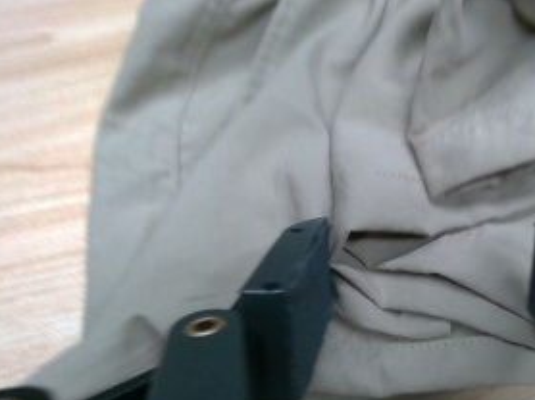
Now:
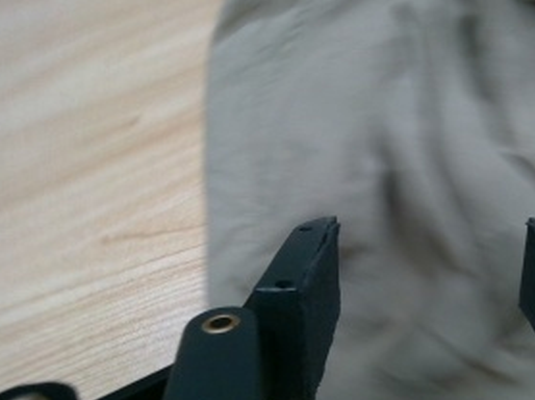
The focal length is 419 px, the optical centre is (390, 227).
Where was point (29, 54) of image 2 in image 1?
out of view
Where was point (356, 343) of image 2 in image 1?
hidden
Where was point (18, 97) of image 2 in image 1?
out of view
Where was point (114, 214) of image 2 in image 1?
out of view
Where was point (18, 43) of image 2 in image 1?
out of view
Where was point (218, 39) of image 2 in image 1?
out of view
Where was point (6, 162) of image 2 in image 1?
out of view
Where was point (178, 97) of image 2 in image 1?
[105, 19]
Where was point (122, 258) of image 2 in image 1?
out of view
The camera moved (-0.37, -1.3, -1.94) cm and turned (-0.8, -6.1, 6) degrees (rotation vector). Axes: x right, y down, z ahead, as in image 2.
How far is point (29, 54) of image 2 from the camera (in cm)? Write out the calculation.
Same point in image 1: out of view, so can't triangulate
Depth by eye: about 21.8 cm
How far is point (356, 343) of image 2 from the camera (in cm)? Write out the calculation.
Same point in image 1: hidden, so can't triangulate
Depth by eye: about 12.8 cm
